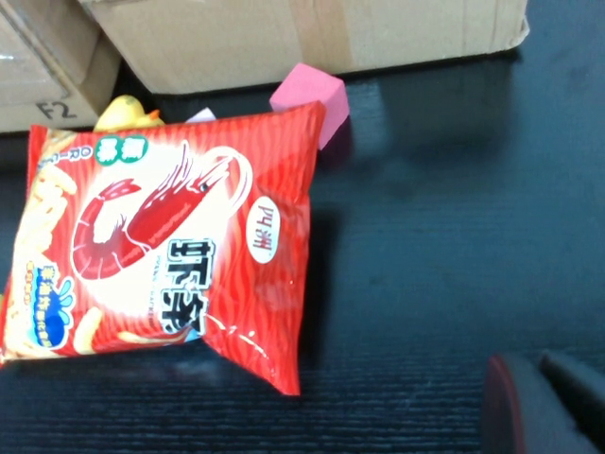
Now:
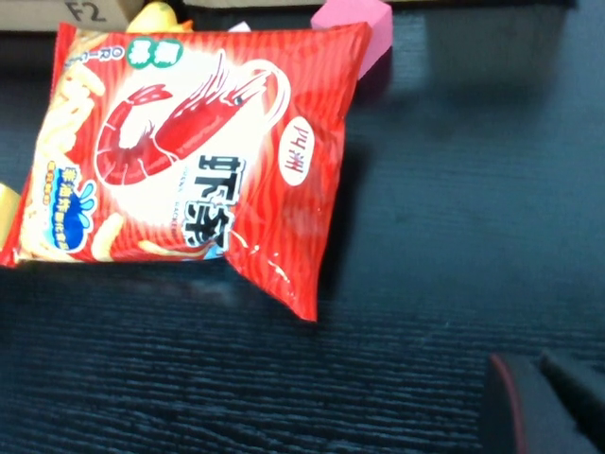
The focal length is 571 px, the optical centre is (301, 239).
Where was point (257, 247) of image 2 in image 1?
[234, 327]
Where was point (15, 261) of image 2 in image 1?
[1, 362]
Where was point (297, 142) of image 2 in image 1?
[263, 221]
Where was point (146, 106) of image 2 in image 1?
[116, 200]
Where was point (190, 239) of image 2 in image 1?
[167, 327]
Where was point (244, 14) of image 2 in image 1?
[208, 97]
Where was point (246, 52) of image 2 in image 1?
[208, 140]
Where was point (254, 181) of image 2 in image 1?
[225, 263]
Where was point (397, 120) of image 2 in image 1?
[362, 185]
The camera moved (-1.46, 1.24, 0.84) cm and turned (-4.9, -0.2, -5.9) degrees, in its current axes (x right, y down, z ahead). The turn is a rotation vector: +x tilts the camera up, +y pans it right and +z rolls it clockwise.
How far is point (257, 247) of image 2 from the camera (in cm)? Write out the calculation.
Same point in image 1: (234, 327)
Lens distortion: small
Without the rotation = (234, 327) rotated by (4.9, 0.2, 5.9) degrees = (230, 270)
Shift in x = 230 - 257 = -27 px
Pixels from centre = 230 - 301 = -71 px
Depth = (focal length · move right - pixels from centre · move ahead) / shift = (571 · (-1.46) - (-71) · 0.84) / (-27) = (-833.66 - (-59.64)) / (-27) = -774.02 / (-27) = 28.7 cm
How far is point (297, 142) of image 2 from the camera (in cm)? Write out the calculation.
Same point in image 1: (263, 221)
Lens distortion: small
Without the rotation = (263, 221) rotated by (4.9, 0.2, 5.9) degrees = (269, 168)
Shift in x = 269 - 297 = -28 px
Pixels from centre = 269 - 301 = -32 px
Depth = (focal length · move right - pixels from centre · move ahead) / shift = (571 · (-1.46) - (-32) · 0.84) / (-28) = (-833.66 - (-26.88)) / (-28) = -806.78 / (-28) = 28.8 cm
